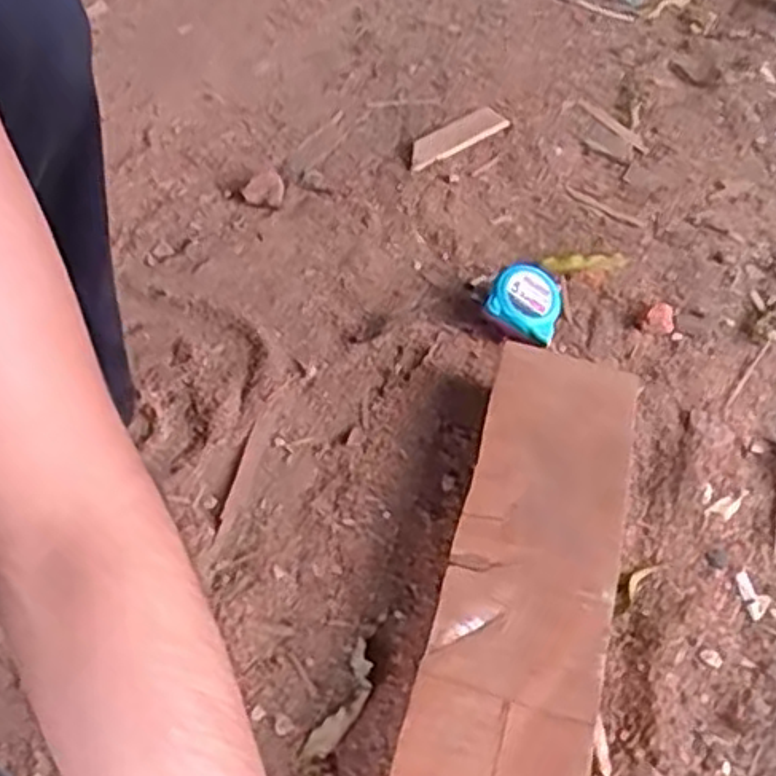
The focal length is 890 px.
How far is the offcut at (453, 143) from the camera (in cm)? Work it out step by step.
Edge pixels: (409, 169), (509, 119)
True size ≈ 12.2 cm
Apparent size = √((509 − 409)² + (169 − 119)²) = 112 px
Distance = focal length × true size ÷ apparent size = 890 × 12.2 ÷ 112 = 96.9 cm
